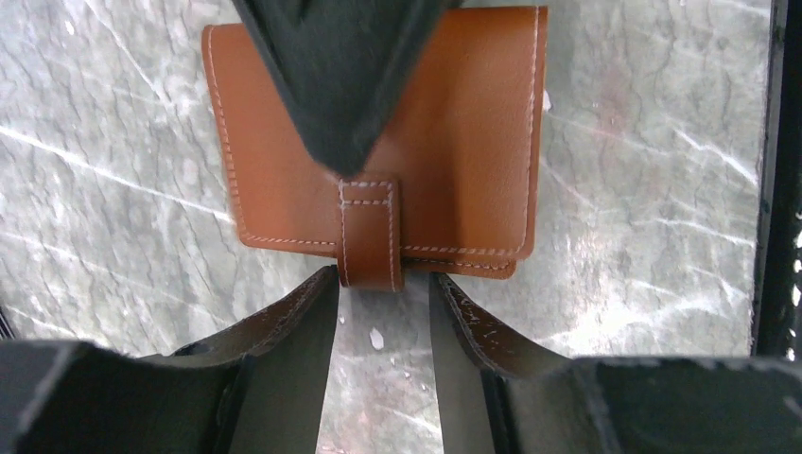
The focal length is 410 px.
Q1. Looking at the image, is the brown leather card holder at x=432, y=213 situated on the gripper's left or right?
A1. right

